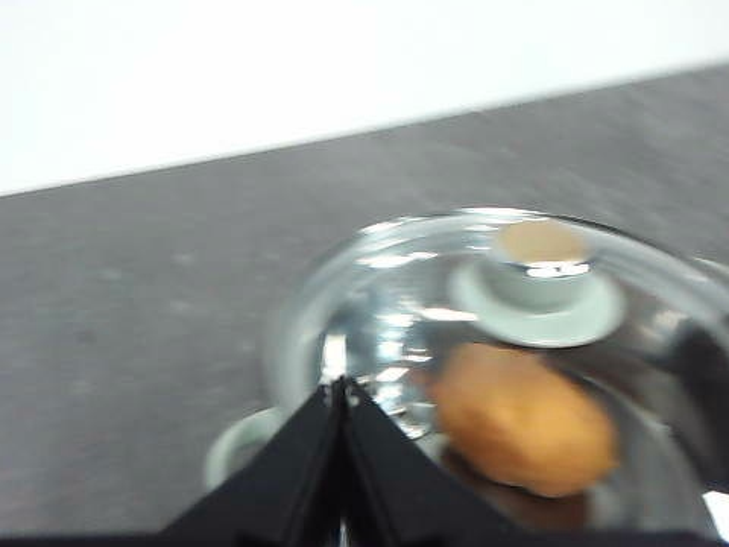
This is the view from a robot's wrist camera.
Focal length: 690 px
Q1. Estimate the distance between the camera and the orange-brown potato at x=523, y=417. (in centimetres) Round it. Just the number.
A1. 33

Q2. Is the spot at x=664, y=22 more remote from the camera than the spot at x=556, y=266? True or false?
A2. true

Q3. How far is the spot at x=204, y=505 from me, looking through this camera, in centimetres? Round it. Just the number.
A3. 8

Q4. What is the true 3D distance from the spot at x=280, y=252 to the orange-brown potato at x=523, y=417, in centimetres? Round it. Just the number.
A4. 34

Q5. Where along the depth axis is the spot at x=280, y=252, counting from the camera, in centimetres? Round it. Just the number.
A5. 62

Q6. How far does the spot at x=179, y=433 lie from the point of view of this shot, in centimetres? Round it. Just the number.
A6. 46

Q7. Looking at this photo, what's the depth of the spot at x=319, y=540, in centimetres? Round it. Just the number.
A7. 10

